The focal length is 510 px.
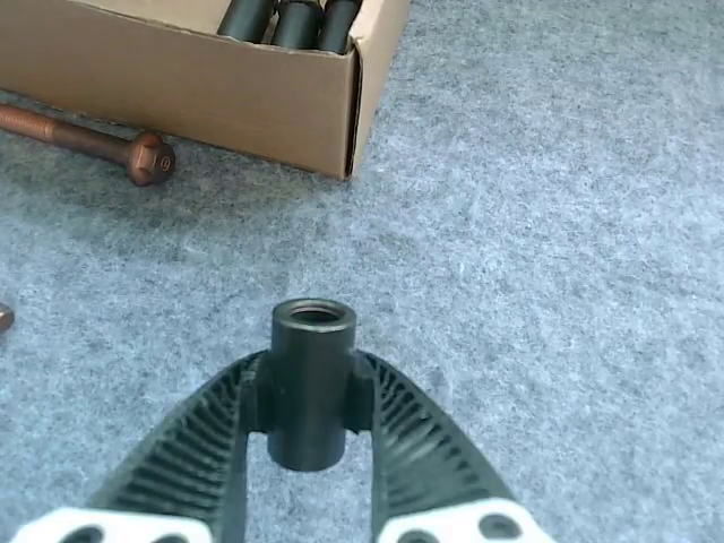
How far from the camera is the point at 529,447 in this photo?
0.17 m

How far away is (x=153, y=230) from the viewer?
0.19 metres

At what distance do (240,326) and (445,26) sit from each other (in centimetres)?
17.5

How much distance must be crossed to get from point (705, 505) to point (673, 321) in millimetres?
63

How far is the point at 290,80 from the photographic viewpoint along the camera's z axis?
0.521 feet

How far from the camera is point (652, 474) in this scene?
0.544ft

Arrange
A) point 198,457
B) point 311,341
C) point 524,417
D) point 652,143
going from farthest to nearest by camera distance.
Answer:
point 652,143
point 524,417
point 311,341
point 198,457

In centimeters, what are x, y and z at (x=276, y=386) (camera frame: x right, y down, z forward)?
(-2.1, 2.6, 11.4)

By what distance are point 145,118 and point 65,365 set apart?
94mm

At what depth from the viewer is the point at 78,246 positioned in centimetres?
18.5

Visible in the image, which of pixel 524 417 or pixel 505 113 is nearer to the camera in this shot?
pixel 524 417

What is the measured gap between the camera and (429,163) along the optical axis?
0.21m

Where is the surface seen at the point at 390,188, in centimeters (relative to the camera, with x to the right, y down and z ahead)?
(0.8, -3.4, 20.6)

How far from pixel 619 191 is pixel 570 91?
0.06 metres

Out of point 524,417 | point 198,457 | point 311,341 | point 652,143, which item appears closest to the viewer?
point 198,457

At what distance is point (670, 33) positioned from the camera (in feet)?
0.85

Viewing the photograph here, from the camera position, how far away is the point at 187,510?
77 mm

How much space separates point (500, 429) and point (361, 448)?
4.6cm

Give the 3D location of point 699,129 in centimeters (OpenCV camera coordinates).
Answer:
(15.0, -6.4, 23.2)

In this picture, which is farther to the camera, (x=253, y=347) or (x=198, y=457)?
(x=253, y=347)

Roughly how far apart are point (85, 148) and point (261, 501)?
14.3cm

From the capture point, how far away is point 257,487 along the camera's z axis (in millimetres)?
155

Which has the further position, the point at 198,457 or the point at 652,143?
the point at 652,143
